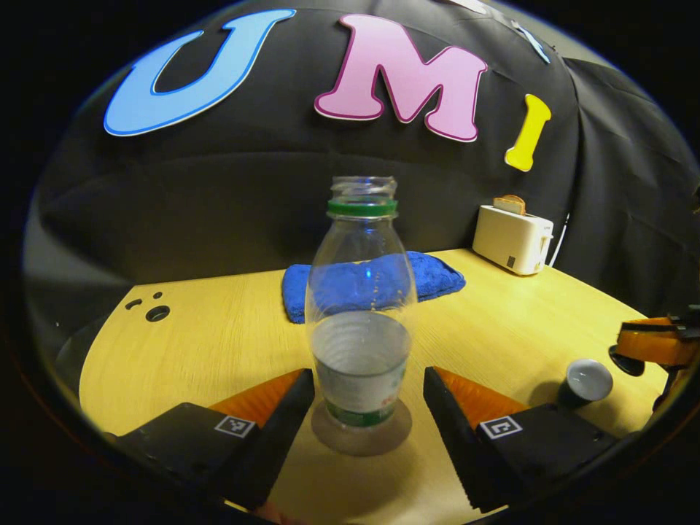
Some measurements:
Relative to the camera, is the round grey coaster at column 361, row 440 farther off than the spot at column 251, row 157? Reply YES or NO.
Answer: NO
